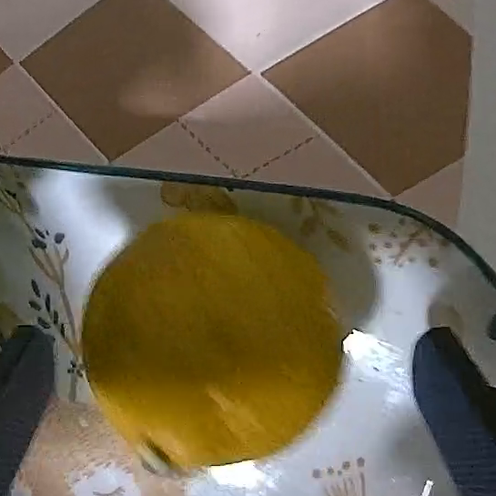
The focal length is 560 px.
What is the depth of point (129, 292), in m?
0.104
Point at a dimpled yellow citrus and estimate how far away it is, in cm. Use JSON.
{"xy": [212, 332], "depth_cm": 9.7}
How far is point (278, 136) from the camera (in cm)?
15.4
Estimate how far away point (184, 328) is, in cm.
9.7
